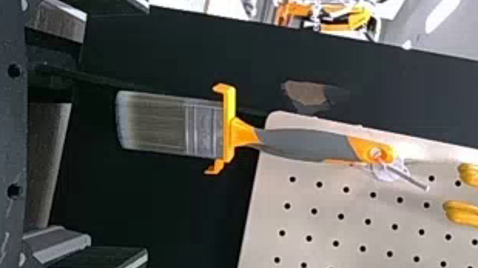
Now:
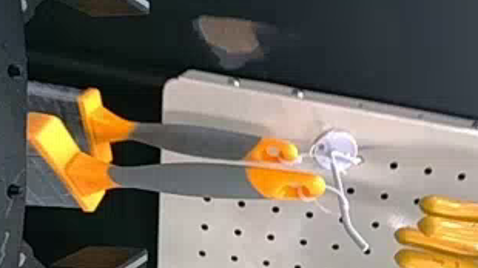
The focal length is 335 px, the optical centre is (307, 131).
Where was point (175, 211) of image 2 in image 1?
[259, 218]
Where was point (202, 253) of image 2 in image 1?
[276, 261]
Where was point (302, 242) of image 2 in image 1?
[362, 249]
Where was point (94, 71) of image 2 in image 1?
hidden
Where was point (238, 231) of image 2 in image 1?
[308, 239]
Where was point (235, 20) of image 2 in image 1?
[311, 82]
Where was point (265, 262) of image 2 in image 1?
out of view
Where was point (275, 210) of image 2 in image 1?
[340, 217]
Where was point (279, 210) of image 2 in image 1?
[344, 217]
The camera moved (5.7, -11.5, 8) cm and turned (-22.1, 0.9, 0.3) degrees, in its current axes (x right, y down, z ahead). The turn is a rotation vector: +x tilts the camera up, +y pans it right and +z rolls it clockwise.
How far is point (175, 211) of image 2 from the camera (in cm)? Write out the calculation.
In image 1: (259, 218)
Lens distortion: small
Without the rotation = (259, 218) rotated by (22.1, -0.9, -0.3) degrees = (255, 87)
Parallax in y = 87 - 211 = -124 px
Pixels from centre = 87 - 131 = -44 px
Depth = (focal length · move down - pixels from centre · move ahead) / parallax = (335 · (-11.5) - (-44) · 8) / (-124) = (-3852.5 - (-352)) / (-124) = -3500.5 / (-124) = 28.2 cm
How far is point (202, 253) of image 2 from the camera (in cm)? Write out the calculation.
In image 1: (276, 261)
Lens distortion: small
Without the rotation = (276, 261) rotated by (22.1, -0.9, -0.3) degrees = (273, 126)
Parallax in y = 126 - 253 = -127 px
Pixels from centre = 126 - 131 = -5 px
Depth = (focal length · move down - pixels from centre · move ahead) / parallax = (335 · (-11.5) - (-5) · 8) / (-127) = (-3852.5 - (-40)) / (-127) = -3812.5 / (-127) = 30.0 cm
